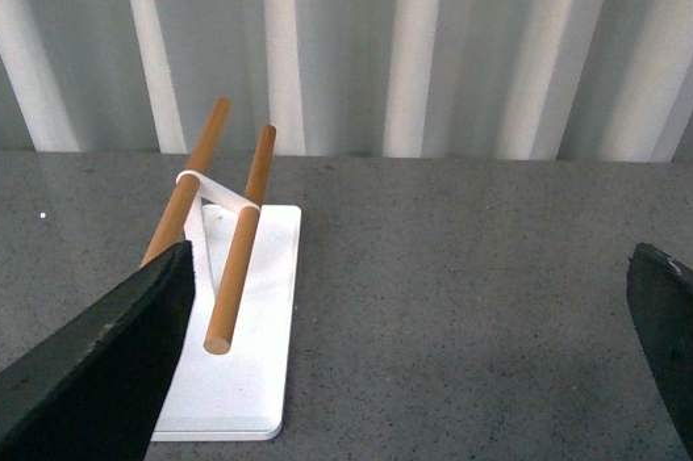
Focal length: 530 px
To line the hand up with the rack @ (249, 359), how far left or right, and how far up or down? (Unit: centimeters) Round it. 9 left and 27 down
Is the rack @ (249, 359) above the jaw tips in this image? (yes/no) No
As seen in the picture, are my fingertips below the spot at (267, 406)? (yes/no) No
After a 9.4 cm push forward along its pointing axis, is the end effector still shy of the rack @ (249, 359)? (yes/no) Yes
